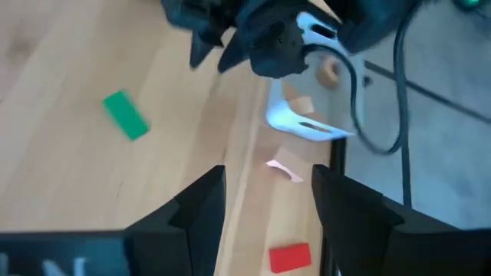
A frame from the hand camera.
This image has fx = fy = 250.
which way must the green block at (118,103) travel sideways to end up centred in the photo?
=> right
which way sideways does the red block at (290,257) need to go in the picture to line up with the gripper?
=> left
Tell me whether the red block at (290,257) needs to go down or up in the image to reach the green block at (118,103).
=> up
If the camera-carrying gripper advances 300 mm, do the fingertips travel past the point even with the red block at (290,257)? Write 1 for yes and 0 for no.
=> 1
